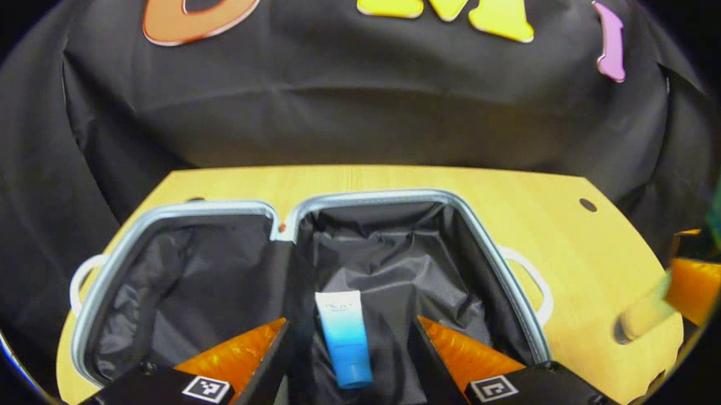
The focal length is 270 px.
1. Which sits in front relative to the camera, the spot at pixel (376,288) or the spot at pixel (146,203)? Tell me briefly.
The spot at pixel (376,288) is nearer the lens.
2. Which one is farther, camera-wise: the spot at pixel (487,383) or the spot at pixel (418,120)? Tell me briefly.
I think the spot at pixel (418,120).
3. In this picture, how far from the camera is the spot at pixel (459,361), in mm? Tell me briefly.
Maybe 84 millimetres.
4. In this picture, how far from the camera is the spot at pixel (228,255), in mm? Tell me briefly.
About 262 millimetres.
5. What is the direct line distance between the spot at pixel (228,255) and the spot at pixel (459,361), in mm? Tell me briefly.
Roughly 260 millimetres in a straight line.
6. Is the spot at pixel (254,96) nearer than 200 millimetres to the camera or not?
no
7. Please compute the straight-line distance between the spot at pixel (376,288) and the spot at pixel (254,96). [mm] Tell me briefly.
The distance is about 420 millimetres.
